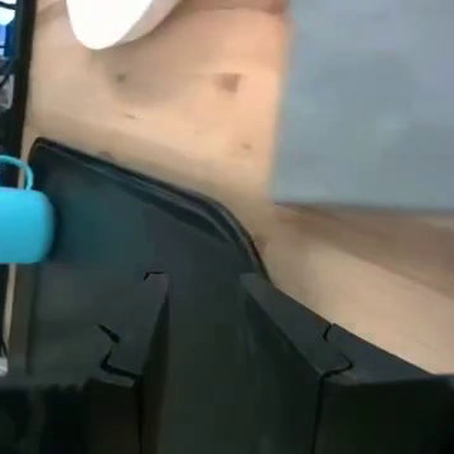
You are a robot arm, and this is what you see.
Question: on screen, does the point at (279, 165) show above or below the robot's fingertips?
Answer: above

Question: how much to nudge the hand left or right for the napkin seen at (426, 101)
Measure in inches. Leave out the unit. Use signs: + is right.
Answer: +2.4

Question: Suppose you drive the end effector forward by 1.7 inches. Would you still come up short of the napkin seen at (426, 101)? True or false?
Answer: false

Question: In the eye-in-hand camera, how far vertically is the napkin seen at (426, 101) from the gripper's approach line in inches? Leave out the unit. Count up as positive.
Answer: +1.9

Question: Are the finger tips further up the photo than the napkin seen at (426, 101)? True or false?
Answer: false

